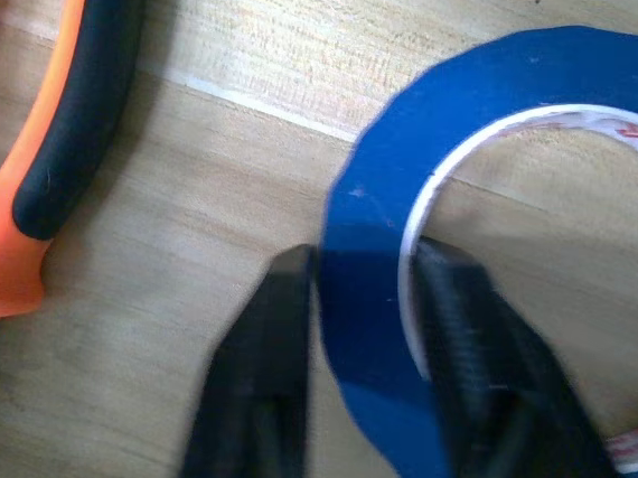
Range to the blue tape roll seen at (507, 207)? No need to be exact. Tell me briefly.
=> 11 centimeters or so.
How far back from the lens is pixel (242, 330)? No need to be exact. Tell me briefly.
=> Somewhere near 7 centimeters.
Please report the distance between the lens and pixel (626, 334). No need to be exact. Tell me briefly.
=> I'd say 11 centimeters.
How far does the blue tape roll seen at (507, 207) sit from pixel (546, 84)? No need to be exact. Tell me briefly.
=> Straight line: 3 centimeters.
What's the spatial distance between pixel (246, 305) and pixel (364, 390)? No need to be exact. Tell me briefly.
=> Around 4 centimeters, point to point.
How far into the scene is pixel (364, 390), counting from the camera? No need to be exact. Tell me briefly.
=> The camera is 10 centimeters from pixel (364, 390).
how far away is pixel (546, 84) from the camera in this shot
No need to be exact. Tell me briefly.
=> Roughly 10 centimeters from the viewpoint.
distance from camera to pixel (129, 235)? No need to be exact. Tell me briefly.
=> About 11 centimeters from the camera.
